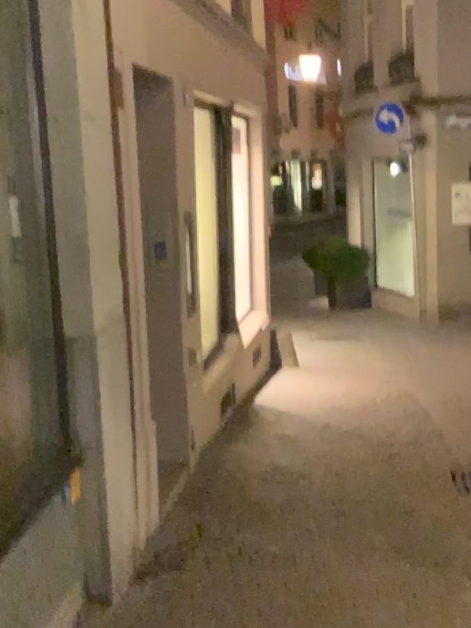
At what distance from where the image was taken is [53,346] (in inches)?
171

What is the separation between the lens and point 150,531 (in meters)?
4.97

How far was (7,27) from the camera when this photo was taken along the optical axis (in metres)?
4.06

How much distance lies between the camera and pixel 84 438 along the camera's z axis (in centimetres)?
447

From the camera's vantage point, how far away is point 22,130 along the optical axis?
13.6 ft

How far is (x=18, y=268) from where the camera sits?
4.20 metres

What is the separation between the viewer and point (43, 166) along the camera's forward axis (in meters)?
4.20
